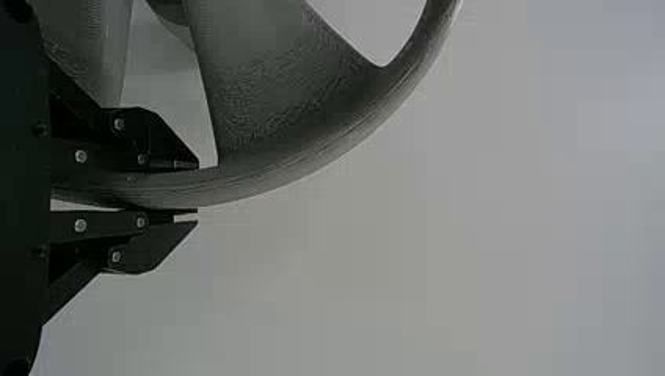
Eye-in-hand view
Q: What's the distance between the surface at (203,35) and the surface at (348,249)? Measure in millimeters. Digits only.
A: 186
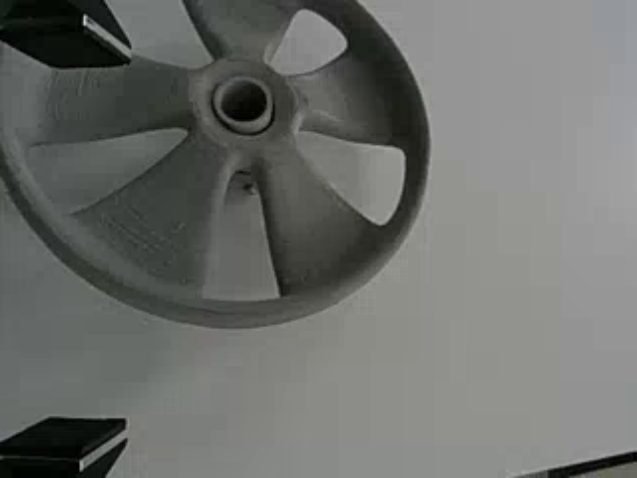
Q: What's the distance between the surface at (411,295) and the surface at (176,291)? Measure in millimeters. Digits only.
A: 214
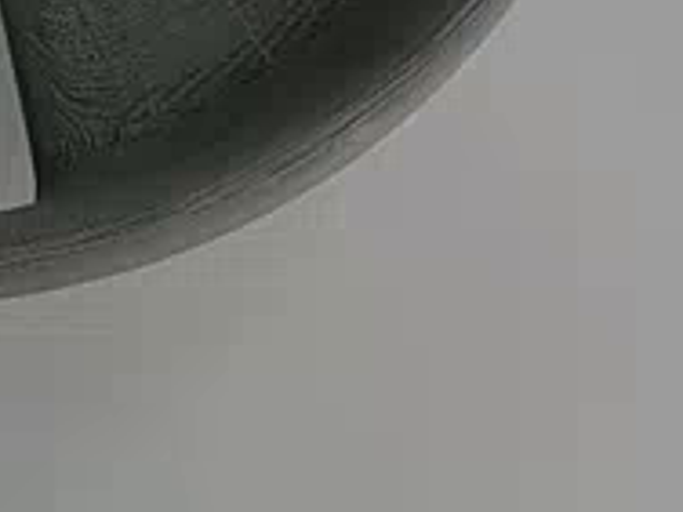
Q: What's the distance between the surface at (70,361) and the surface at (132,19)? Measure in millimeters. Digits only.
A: 112
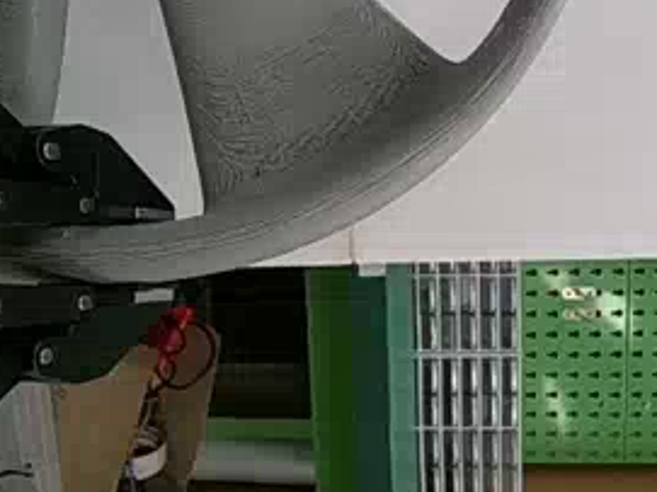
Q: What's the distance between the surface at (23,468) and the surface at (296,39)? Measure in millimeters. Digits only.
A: 852
